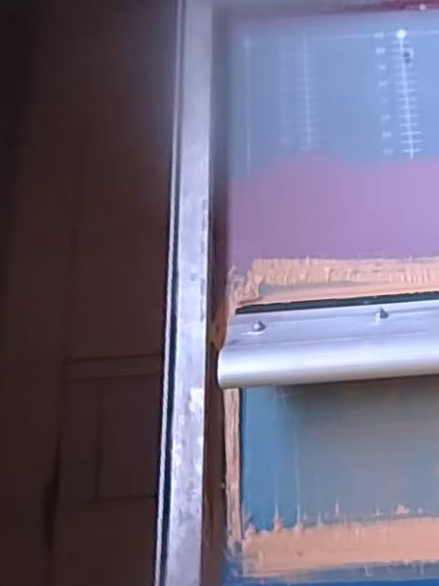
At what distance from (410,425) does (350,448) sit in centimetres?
5.4

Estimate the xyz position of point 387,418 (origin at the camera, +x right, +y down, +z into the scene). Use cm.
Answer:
(14.2, 10.6, 56.7)

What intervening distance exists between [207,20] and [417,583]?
57.3 cm

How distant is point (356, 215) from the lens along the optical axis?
663 millimetres

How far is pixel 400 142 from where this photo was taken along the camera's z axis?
0.675m

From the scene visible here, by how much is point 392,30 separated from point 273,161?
0.621 feet

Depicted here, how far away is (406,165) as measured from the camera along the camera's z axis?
2.193 ft

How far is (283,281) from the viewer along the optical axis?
0.643 meters

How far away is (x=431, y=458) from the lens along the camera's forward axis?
1.816 feet

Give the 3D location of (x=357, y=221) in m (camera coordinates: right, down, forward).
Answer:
(0.133, -0.067, 0.660)

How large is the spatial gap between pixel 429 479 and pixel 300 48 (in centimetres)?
45.0

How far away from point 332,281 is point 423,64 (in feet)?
0.829

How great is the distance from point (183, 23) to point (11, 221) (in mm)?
1074

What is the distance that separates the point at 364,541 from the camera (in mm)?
542

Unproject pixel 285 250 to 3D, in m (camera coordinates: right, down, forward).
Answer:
(0.065, -0.038, 0.658)

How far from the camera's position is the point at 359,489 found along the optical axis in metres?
0.557

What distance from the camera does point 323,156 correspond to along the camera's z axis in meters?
0.690

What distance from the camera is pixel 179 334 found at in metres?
0.616
